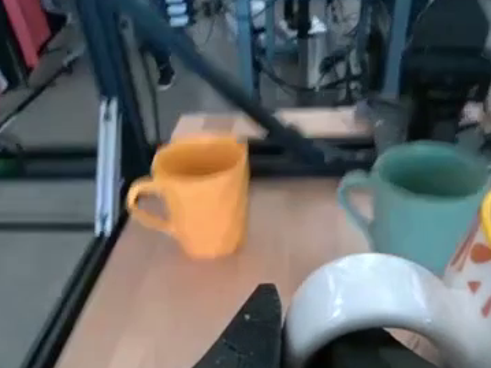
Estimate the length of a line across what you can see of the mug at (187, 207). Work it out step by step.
True size ≈ 11.4 cm
Edges: (187, 138), (187, 253)
Size in the image = 253 - 138 = 115 px
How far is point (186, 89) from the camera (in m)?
3.04
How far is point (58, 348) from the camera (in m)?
0.39
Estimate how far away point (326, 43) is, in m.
2.97
